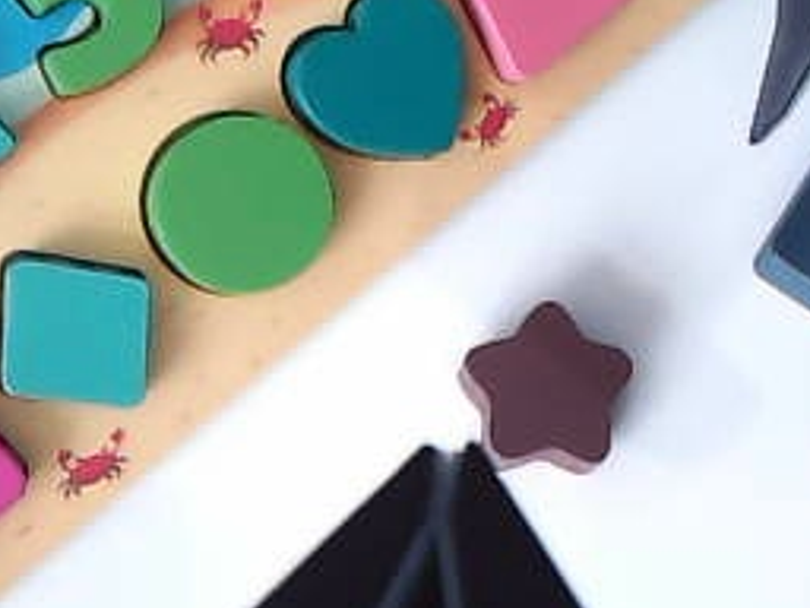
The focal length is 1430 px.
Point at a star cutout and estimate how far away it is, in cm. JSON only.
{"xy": [545, 387], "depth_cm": 27.3}
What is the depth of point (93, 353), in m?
0.25
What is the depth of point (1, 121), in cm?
24.9
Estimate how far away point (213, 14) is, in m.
0.27
